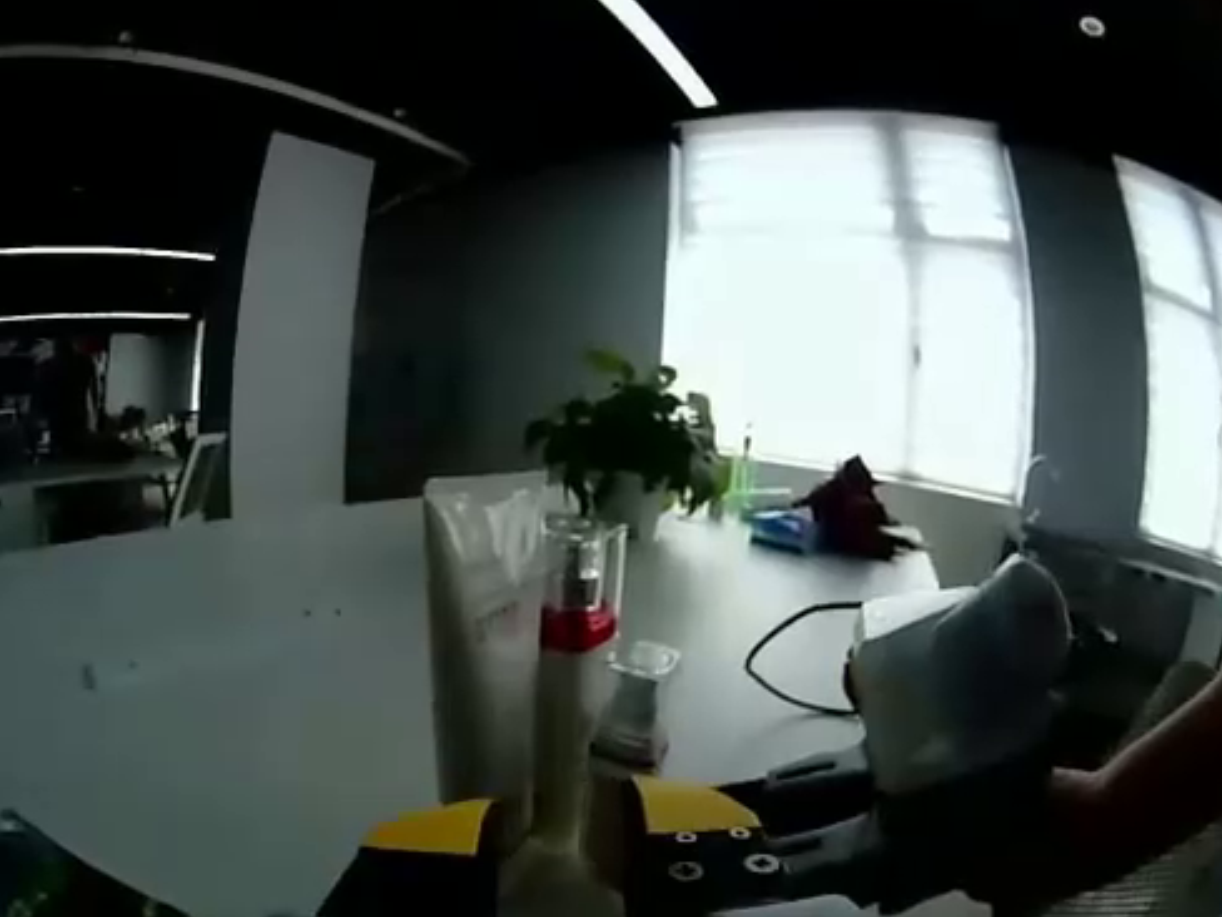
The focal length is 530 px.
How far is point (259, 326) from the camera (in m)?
2.258
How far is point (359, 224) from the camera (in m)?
2.539
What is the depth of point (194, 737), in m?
0.279
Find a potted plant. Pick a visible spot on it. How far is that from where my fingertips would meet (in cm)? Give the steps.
Where the fingertips would meet: at (540, 745), depth ≈ 12.4 cm
Potted plant: at (629, 452), depth ≈ 92.1 cm
Forward = object depth - fingertip depth = 92.1 - 12.4 = 79.7 cm
Right of the fingertips ≈ 14.1 cm
Down from the fingertips ≈ -20.7 cm
Distance = √(forward² + right² + down²) = √(79.7² + 14.1² + (-20.7)²) = 83.5 cm
